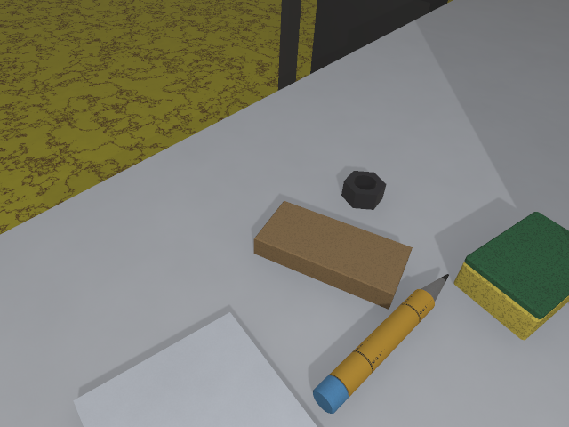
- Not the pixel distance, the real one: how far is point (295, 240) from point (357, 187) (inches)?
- 4.1 inches
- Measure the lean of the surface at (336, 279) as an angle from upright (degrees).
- 0 deg
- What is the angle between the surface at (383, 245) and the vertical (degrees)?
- 90 deg
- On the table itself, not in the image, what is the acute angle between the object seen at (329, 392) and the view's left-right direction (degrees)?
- 44 deg
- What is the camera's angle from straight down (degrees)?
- 48 deg
